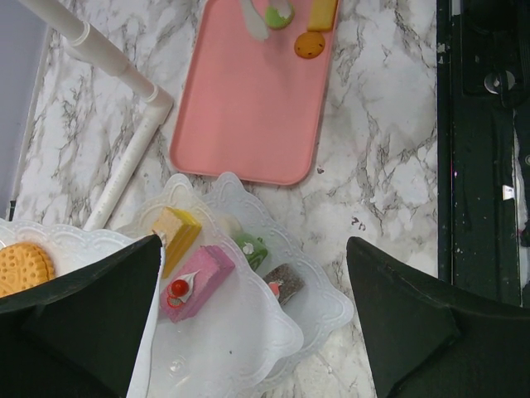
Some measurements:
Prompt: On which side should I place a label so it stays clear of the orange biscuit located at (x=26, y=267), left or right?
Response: Right

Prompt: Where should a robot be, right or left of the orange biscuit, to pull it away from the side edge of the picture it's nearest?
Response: Right

